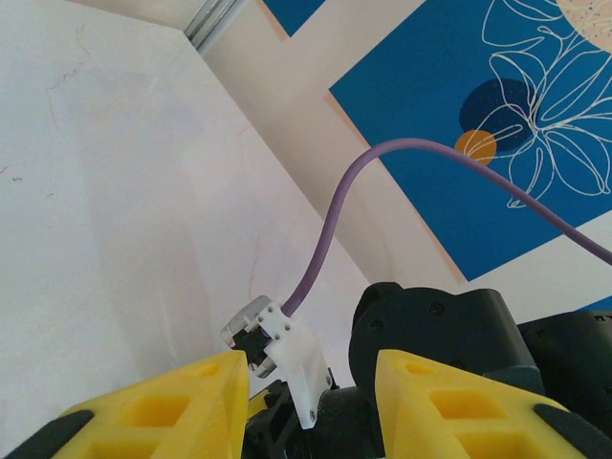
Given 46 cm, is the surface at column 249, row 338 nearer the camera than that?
yes

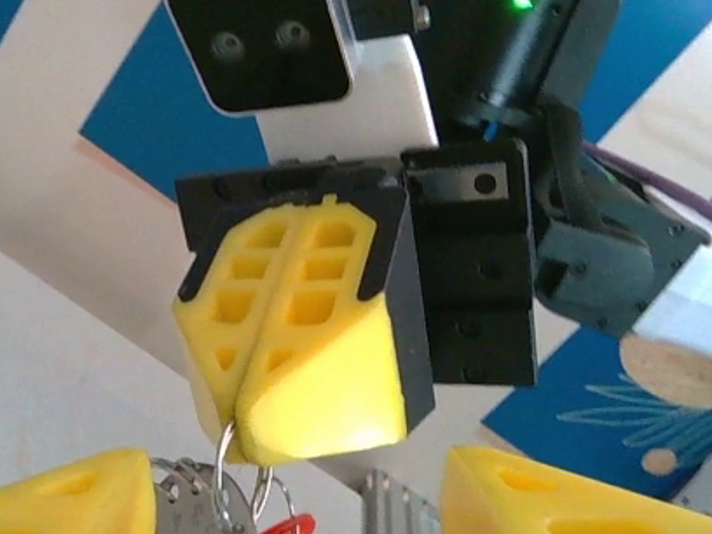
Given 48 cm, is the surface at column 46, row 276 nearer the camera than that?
no

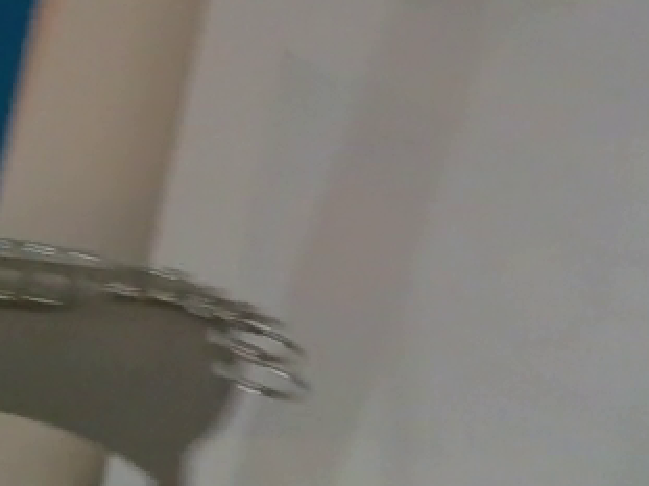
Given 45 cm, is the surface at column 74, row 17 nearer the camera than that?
no

